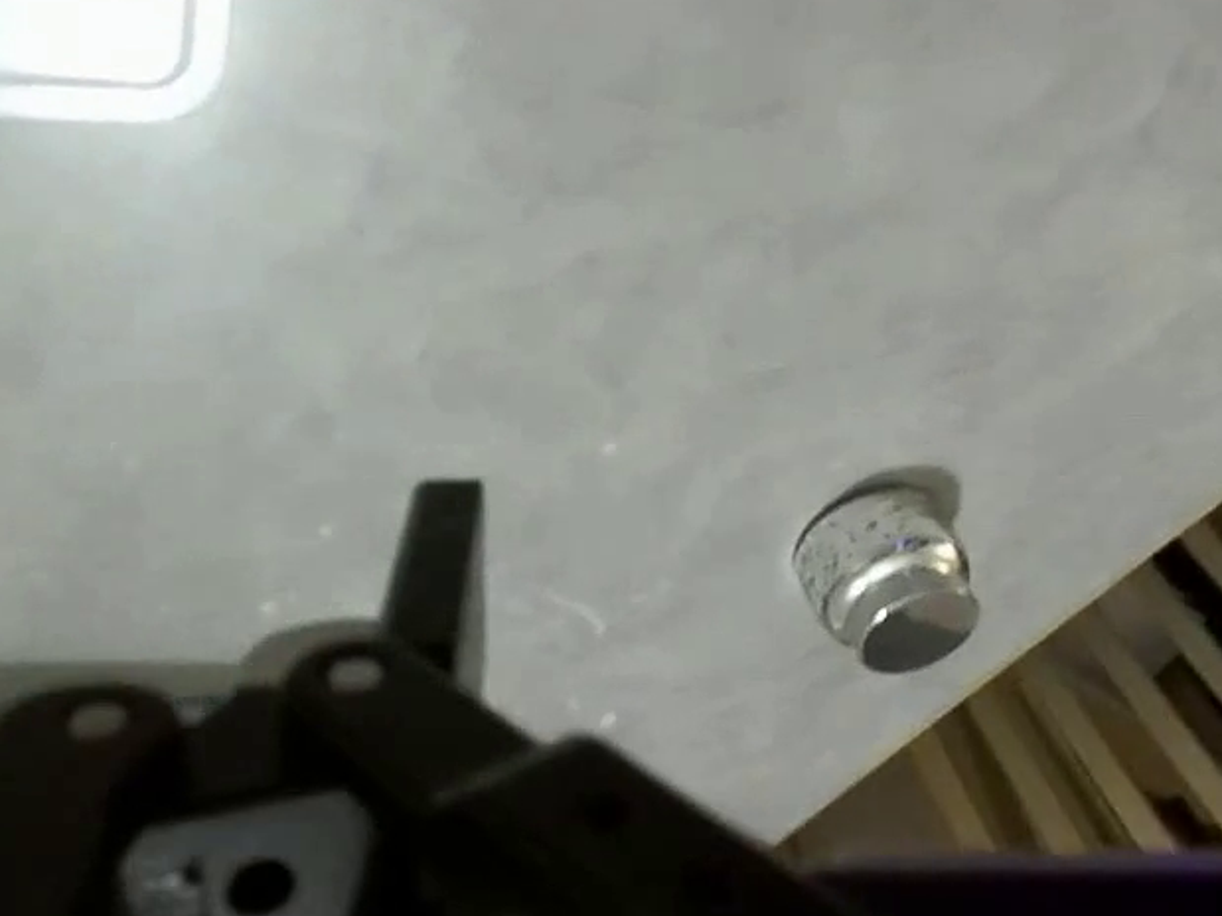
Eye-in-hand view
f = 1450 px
> Teleop here, how wide is the greyish round button so I can set the jaws? Give it in inches. Number only.
3.1
> Depth reading at the greyish round button? Give it in inches. Number only.
27.7
